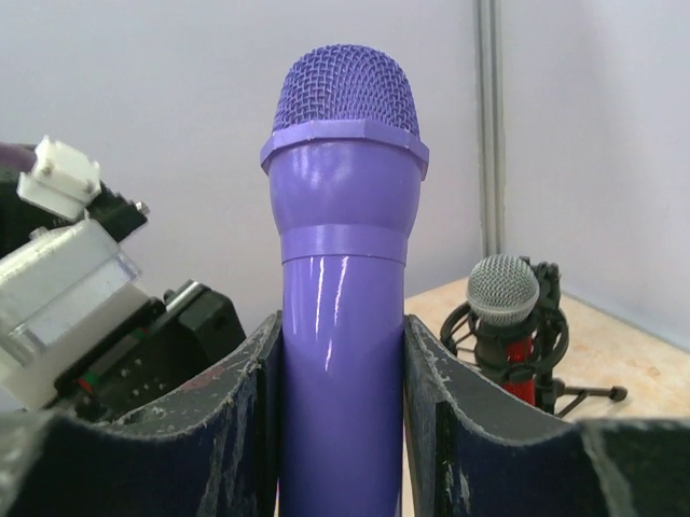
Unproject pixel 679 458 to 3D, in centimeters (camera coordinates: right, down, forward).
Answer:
(2.4, 1.4, 3.2)

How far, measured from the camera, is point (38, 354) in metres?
0.160

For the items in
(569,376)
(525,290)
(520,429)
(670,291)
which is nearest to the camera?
(520,429)

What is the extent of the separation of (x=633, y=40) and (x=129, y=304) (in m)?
0.633

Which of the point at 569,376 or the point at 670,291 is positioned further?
the point at 670,291

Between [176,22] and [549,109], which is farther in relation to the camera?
[549,109]

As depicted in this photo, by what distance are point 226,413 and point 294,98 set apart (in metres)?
0.090

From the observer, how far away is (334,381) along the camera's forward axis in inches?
4.58

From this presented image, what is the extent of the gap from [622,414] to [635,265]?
23.6cm

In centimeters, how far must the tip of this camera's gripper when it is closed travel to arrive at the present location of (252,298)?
61.1

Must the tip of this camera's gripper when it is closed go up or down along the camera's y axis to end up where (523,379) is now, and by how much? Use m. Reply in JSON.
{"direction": "down", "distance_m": 0.065}

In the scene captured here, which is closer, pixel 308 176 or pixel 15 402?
pixel 308 176

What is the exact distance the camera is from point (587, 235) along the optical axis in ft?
2.265

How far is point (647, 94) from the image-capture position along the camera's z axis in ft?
1.804

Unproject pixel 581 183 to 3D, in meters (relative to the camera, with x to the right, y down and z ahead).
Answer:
(0.349, -0.111, 0.674)

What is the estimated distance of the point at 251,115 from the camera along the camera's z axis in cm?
65.4

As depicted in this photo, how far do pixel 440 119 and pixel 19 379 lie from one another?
2.380 ft

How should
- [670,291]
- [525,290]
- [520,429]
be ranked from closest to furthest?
[520,429] < [525,290] < [670,291]

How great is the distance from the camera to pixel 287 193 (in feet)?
0.415

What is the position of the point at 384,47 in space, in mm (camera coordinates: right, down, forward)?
(59, -317, 700)

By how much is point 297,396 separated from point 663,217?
622 millimetres

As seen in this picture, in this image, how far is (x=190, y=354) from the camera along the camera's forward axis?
0.658 feet

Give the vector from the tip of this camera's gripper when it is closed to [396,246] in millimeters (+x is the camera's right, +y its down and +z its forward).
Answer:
(13, -25, -22)

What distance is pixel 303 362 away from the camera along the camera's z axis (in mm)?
120

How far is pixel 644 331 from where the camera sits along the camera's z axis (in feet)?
2.043

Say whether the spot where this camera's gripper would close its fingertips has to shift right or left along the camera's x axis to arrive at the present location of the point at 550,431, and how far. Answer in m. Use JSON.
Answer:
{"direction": "right", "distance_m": 0.028}

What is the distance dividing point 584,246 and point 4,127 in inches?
30.99
